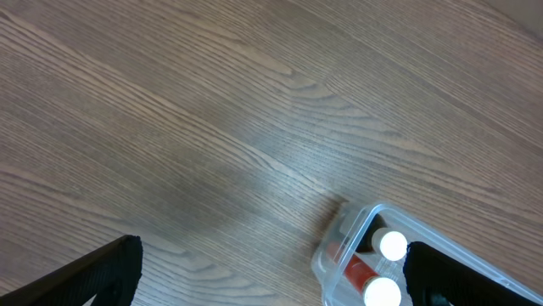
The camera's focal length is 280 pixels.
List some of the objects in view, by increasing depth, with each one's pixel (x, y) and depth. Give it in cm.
1. red bottle with white cap: [375, 290], 24.9 cm
2. dark bottle with white cap: [378, 238], 28.4 cm

